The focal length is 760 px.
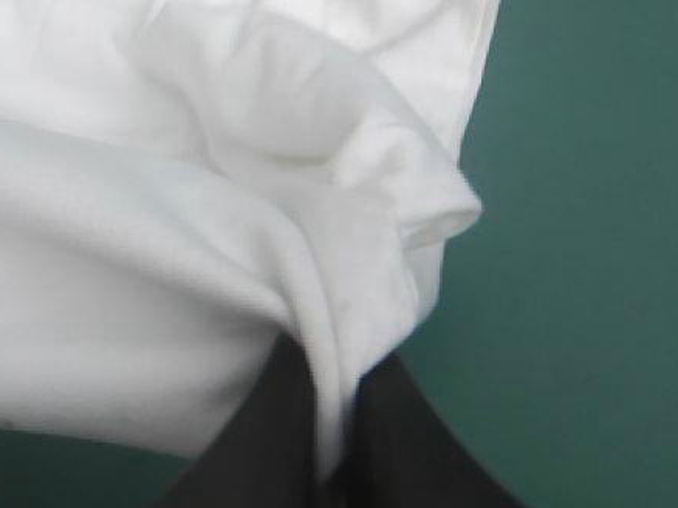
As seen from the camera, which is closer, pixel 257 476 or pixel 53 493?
pixel 257 476

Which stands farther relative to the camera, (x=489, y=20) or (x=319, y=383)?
(x=489, y=20)

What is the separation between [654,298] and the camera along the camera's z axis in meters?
0.27

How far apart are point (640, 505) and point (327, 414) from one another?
0.677 feet

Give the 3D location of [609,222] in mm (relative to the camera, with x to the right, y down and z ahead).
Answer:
(93, -11, 268)

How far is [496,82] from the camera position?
26.5 centimetres

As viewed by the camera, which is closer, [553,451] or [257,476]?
[257,476]

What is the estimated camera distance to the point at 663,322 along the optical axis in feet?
0.88

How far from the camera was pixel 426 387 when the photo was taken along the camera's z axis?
0.886 feet

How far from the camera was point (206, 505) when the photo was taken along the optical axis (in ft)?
0.25

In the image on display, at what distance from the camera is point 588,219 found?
26.8 cm

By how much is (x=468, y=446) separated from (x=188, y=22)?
17.1 cm

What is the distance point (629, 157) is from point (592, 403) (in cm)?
8.6

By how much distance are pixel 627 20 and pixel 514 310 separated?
0.355ft

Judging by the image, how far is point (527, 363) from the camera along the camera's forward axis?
0.27m

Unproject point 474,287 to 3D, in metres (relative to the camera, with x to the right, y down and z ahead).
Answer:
(0.047, 0.011, 0.268)

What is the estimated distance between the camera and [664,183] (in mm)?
267

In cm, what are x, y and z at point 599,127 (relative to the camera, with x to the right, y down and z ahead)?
(9.1, -4.4, 26.6)

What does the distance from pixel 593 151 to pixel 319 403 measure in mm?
197

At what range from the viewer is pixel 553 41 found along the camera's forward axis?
26.5 cm

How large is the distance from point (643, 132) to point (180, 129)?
0.519 ft
